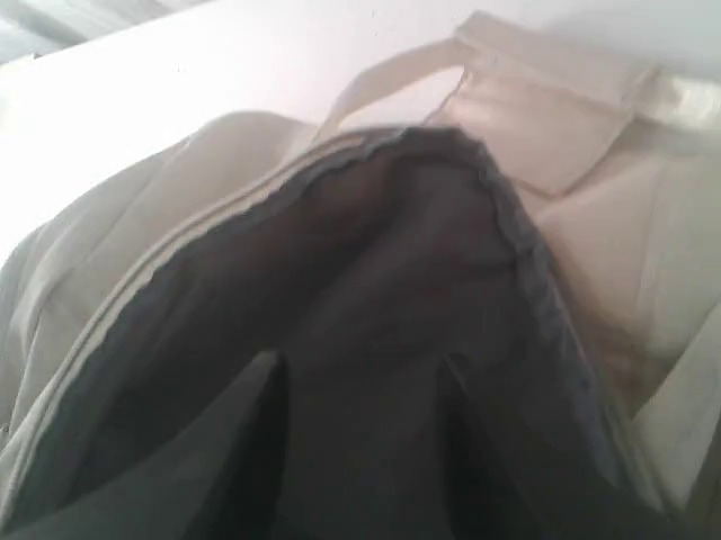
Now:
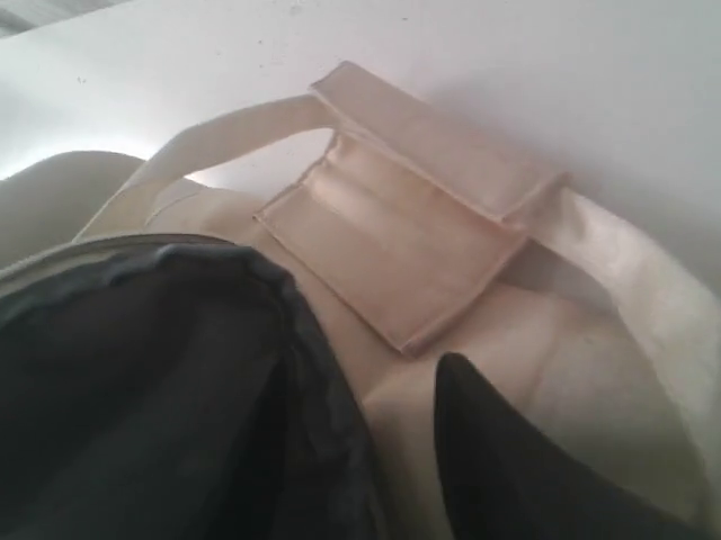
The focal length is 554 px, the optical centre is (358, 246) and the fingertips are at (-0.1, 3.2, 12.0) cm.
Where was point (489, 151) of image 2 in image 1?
[600, 58]
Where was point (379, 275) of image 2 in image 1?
[523, 153]
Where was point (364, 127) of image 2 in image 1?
[501, 53]
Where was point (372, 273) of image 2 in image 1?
[518, 153]
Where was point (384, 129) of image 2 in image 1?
[517, 53]
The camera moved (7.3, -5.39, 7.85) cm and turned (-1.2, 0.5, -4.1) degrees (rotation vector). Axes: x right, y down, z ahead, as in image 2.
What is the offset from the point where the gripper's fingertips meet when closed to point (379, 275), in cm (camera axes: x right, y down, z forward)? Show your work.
In image 1: (523, 153)
Lens distortion: small
Without the rotation = (523, 153) rotated by (1.2, -0.5, 4.1) degrees = (525, 153)
Parallax in x = 525 - 379 = 146 px
Pixels from centre = 525 - 358 = 167 px
Depth = (focal length · move right - pixels from centre · move ahead) / parallax = (554 · 7.3 - 167 · 7.85) / 146 = (4044.2 - 1310.95) / 146 = 2733.25 / 146 = 18.7 cm
Right of the camera = (x - centre x) · depth / focal length = (379 - 358) · 18.7 / 554 = 0.7 cm
Down from the camera = (y - centre y) · depth / focal length = (275 - 246) · 18.7 / 554 = 1.0 cm
Offset = (right, down, depth) - fingertips = (0.7, 1.0, 18.7) - (-0.1, 3.2, 12.0) = (0.8, -2.2, 6.7) cm
Would closing now pinch that exact spot? no
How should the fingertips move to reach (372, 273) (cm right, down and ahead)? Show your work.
In image 1: (518, 153)
Lens distortion: small
Without the rotation = (518, 153) rotated by (1.2, -0.5, 4.1) degrees = (520, 153)
Parallax in x = 520 - 372 = 148 px
Pixels from centre = 520 - 358 = 162 px
Depth = (focal length · move right - pixels from centre · move ahead) / parallax = (554 · 7.3 - 162 · 7.85) / 148 = (4044.2 - 1271.7) / 148 = 2772.5 / 148 = 18.7 cm
Right of the camera = (x - centre x) · depth / focal length = (372 - 358) · 18.7 / 554 = 0.5 cm
Down from the camera = (y - centre y) · depth / focal length = (273 - 246) · 18.7 / 554 = 0.9 cm
Offset = (right, down, depth) - fingertips = (0.5, 0.9, 18.7) - (-0.1, 3.2, 12.0) = (0.6, -2.3, 6.7) cm
Would closing now pinch that exact spot? no
